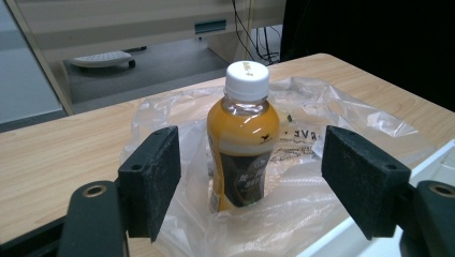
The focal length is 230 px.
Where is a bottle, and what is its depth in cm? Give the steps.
Location: (241, 117)
Endpoints: (208, 137), (278, 134)
Apparent span = √((278 - 208)² + (137 - 134)²) = 70 px
True span ≈ 5.2 cm
Depth = focal length × true span / apparent span = 230 × 5.2 / 70 = 17.1 cm
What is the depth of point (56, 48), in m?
1.10
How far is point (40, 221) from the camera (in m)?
0.24
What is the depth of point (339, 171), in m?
0.09
